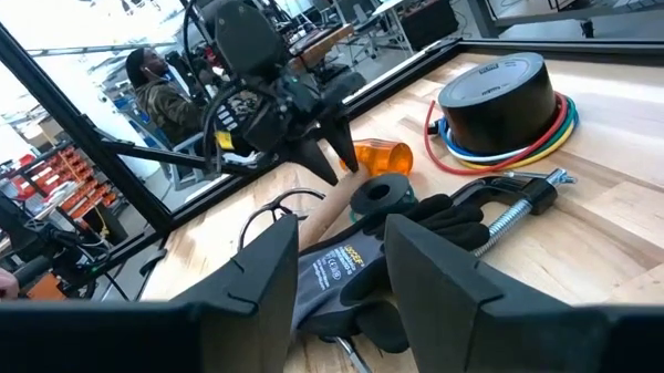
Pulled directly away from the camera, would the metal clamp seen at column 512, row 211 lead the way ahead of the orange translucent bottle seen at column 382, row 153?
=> No
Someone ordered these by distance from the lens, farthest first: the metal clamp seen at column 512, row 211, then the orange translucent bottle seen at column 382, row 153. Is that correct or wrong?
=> Wrong
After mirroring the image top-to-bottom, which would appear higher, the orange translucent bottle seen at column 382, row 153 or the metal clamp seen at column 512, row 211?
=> The metal clamp
